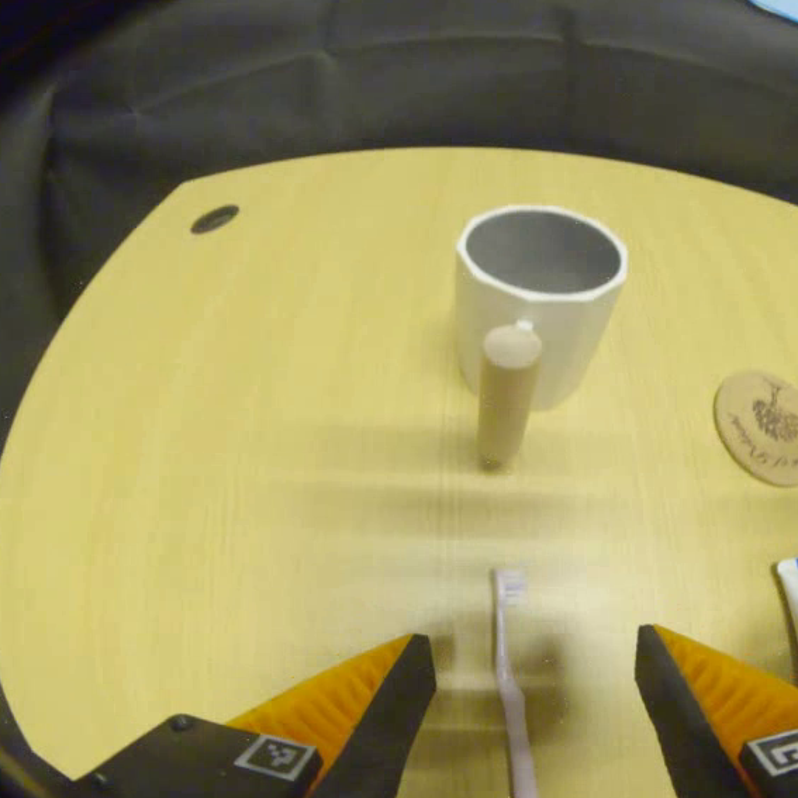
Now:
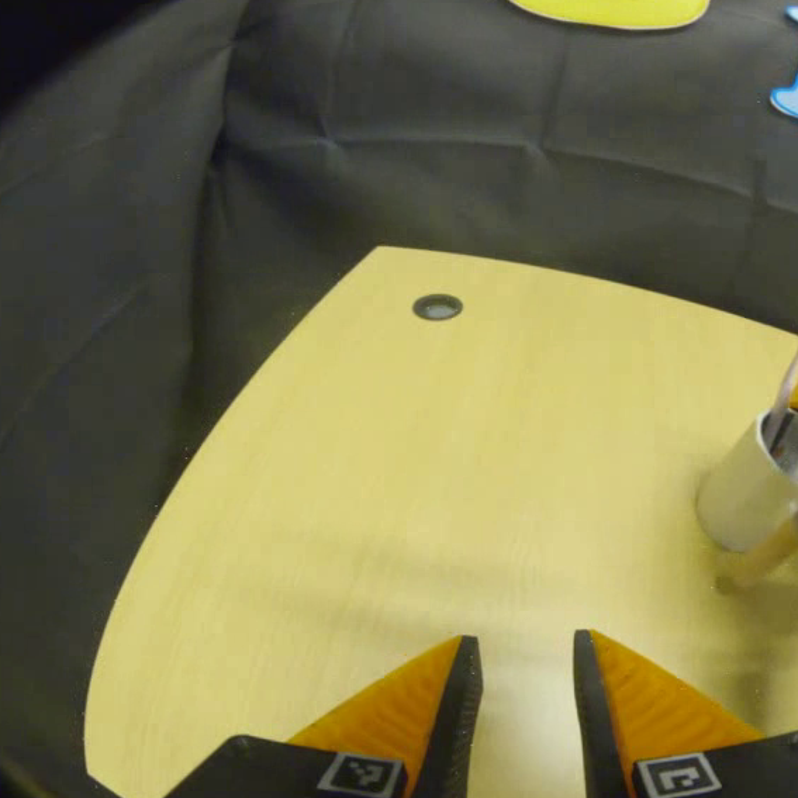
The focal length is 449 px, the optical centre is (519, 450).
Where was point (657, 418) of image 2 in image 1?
[443, 256]
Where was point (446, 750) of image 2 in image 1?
on the gripper
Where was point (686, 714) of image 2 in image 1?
on the gripper
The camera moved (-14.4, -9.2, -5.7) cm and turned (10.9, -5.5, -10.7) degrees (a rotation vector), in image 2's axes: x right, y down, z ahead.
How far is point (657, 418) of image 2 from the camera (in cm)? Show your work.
Match in image 1: (443, 256)
Lens distortion: too large to triangulate
Depth by eye: about 45.3 cm
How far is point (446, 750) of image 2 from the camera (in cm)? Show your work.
Match in image 1: it moves with the camera, so can't triangulate
Depth by eye: about 7.9 cm
